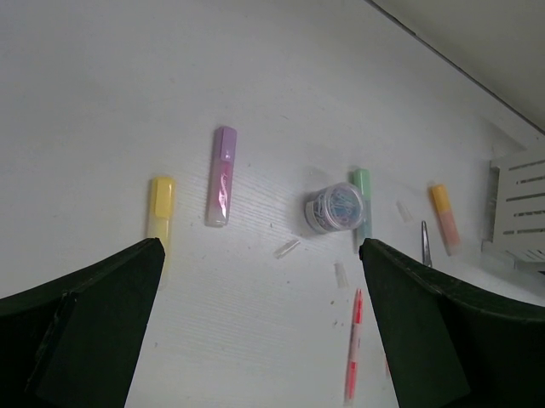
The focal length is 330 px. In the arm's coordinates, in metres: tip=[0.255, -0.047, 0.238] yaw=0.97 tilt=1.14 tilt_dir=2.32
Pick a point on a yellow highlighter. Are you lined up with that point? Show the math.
Yellow highlighter: at (163, 186)
Going straight down, the gripper lands at: (176, 263)
Offset right in the picture ≈ -0.019 m
Offset up in the picture ≈ 0.079 m
Picture right, in the arm's axes = (cos(yaw), sin(yaw)) = (cos(0.97), sin(0.97)) = (0.565, 0.825)
Picture up, in the arm's axes = (-sin(yaw), cos(yaw)) = (-0.825, 0.565)
Move = offset right × picture right + offset up × picture up = -0.019 × (0.565, 0.825) + 0.079 × (-0.825, 0.565) = (-0.076, 0.029) m
New position = tip + move = (0.255, -0.047) + (-0.076, 0.029) = (0.179, -0.018) m
Distance to move = √((-0.076)² + 0.029²) = 0.081 m
Lined up (within 0.02 m)? 0.081 ≥ 0.02, so no
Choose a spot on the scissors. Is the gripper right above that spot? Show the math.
Scissors: at (427, 257)
Going straight down, the gripper lands at: (176, 263)
Offset right in the picture ≈ 0.382 m
Offset up in the picture ≈ 0.014 m
Picture right, in the arm's axes = (cos(yaw), sin(yaw)) = (cos(0.97), sin(0.97)) = (0.565, 0.825)
Picture up, in the arm's axes = (-sin(yaw), cos(yaw)) = (-0.825, 0.565)
Move = offset right × picture right + offset up × picture up = 0.382 × (0.565, 0.825) + 0.014 × (-0.825, 0.565) = (0.204, 0.323) m
New position = tip + move = (0.255, -0.047) + (0.204, 0.323) = (0.459, 0.276) m
Distance to move = √(0.204² + 0.323²) = 0.382 m
Lined up (within 0.02 m)? 0.382 ≥ 0.02, so no
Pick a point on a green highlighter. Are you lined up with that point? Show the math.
Green highlighter: at (360, 178)
Going straight down, the gripper lands at: (176, 263)
Offset right in the picture ≈ 0.243 m
Offset up in the picture ≈ 0.122 m
Picture right, in the arm's axes = (cos(yaw), sin(yaw)) = (cos(0.97), sin(0.97)) = (0.565, 0.825)
Picture up, in the arm's axes = (-sin(yaw), cos(yaw)) = (-0.825, 0.565)
Move = offset right × picture right + offset up × picture up = 0.243 × (0.565, 0.825) + 0.122 × (-0.825, 0.565) = (0.037, 0.269) m
New position = tip + move = (0.255, -0.047) + (0.037, 0.269) = (0.292, 0.222) m
Distance to move = √(0.037² + 0.269²) = 0.272 m
Lined up (within 0.02 m)? 0.272 ≥ 0.02, so no
